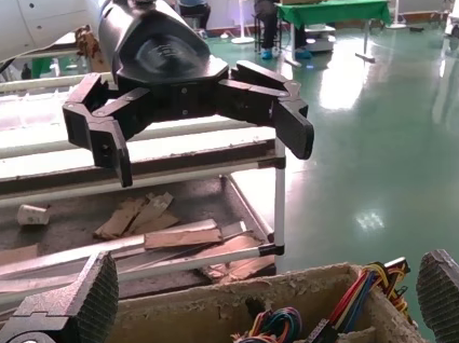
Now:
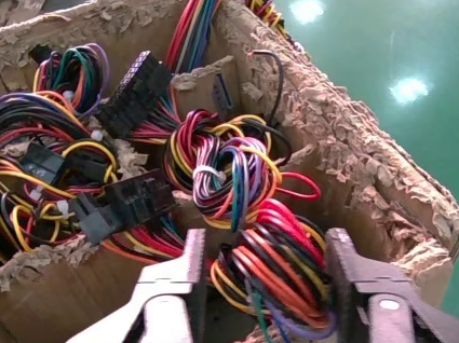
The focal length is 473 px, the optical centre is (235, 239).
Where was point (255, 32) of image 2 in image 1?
[395, 319]
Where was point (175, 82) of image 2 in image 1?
[338, 339]
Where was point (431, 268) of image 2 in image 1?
out of view
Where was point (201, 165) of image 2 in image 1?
out of view
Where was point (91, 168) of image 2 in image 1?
out of view
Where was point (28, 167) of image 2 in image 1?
out of view
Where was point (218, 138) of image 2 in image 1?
out of view
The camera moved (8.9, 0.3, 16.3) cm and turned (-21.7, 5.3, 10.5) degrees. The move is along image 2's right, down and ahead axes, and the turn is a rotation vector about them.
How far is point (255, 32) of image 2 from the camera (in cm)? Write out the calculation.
Same point in image 1: (395, 319)
Lens distortion: small
Corrected for the turn = (395, 319) rotated by (21.7, -5.3, -10.5) degrees = (345, 112)
Shift in x = 345 − 255 = 90 px
Pixels from centre = 345 − 235 = 110 px
Depth = (focal length × move right − pixels from centre × move ahead) / shift = (473 × 8.9 − 110 × 16.3) / 90 = (4209.7 − 1793) / 90 = 2416.7 / 90 = 26.9 cm
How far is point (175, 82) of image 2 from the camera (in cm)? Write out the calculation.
Same point in image 1: (338, 339)
Lens distortion: small
Corrected for the turn = (338, 339) rotated by (21.7, -5.3, -10.5) degrees = (292, 142)
Shift in x = 292 − 175 = 117 px
Pixels from centre = 292 − 235 = 57 px
Depth = (focal length × move right − pixels from centre × move ahead) / shift = (473 × 8.9 − 57 × 16.3) / 117 = (4209.7 − 929.1) / 117 = 3280.6 / 117 = 28.0 cm
